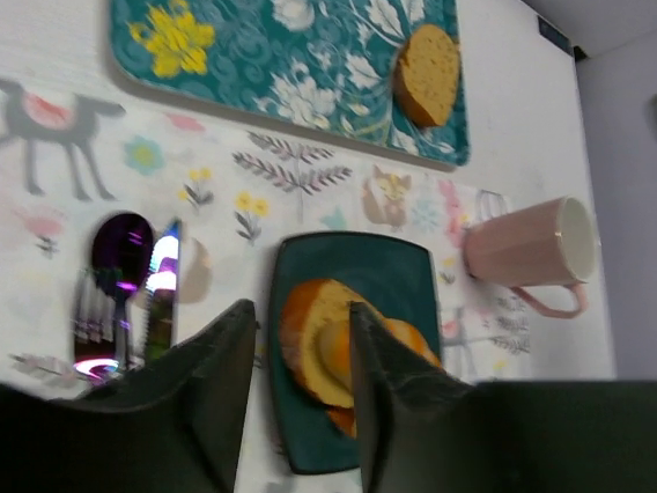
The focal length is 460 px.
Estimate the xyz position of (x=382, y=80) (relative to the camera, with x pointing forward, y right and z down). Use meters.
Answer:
(0.459, 0.054, -0.166)

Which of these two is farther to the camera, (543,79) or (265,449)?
(543,79)

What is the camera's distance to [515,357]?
20.86 inches

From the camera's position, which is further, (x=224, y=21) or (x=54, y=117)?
(x=224, y=21)

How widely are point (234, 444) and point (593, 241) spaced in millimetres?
452

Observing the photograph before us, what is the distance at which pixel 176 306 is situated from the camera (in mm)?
298

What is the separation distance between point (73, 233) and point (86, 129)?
0.068 meters

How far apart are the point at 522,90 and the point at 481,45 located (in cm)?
9.9

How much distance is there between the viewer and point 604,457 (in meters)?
0.030

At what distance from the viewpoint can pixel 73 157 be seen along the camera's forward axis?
0.906ft

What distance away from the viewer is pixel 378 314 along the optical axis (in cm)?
36.3

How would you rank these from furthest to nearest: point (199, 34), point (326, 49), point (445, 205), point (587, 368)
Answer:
1. point (587, 368)
2. point (445, 205)
3. point (326, 49)
4. point (199, 34)

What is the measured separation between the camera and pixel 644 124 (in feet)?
2.446

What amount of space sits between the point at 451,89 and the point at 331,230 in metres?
0.224

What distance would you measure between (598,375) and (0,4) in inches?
30.59

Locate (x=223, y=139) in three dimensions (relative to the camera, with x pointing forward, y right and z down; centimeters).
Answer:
(34.2, -7.9, -8.0)

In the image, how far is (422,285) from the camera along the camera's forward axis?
41.8 cm

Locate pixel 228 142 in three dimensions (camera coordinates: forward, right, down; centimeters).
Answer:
(34.4, -7.6, -7.8)

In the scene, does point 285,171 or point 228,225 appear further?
point 285,171

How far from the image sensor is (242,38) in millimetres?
364

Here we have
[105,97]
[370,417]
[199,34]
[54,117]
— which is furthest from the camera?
[199,34]

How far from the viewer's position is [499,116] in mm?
597

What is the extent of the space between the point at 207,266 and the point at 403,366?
0.817ft
